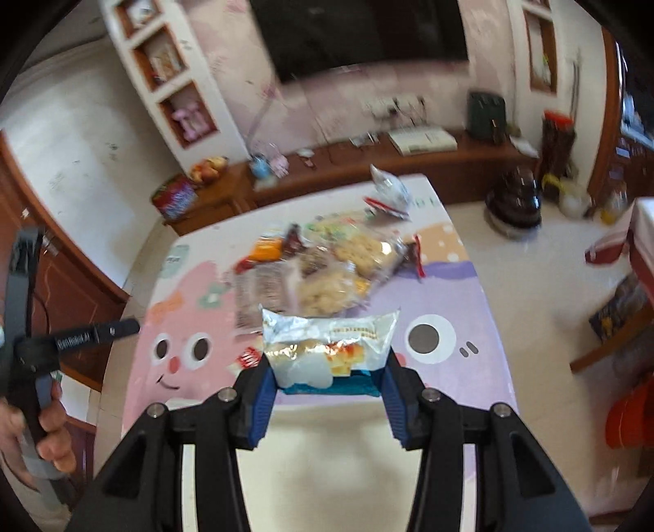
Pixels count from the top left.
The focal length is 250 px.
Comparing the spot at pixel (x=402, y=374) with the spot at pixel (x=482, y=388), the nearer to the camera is the spot at pixel (x=402, y=374).
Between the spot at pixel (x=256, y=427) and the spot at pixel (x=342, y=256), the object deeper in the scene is the spot at pixel (x=342, y=256).
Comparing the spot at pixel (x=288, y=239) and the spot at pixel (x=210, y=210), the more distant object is the spot at pixel (x=210, y=210).
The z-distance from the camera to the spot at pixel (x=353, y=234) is 40.2 cm.
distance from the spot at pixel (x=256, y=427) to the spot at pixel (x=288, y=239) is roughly 41.3 cm
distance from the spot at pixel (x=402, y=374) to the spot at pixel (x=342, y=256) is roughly 28.7 cm
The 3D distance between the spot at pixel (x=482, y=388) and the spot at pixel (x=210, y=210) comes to 132.2 cm.
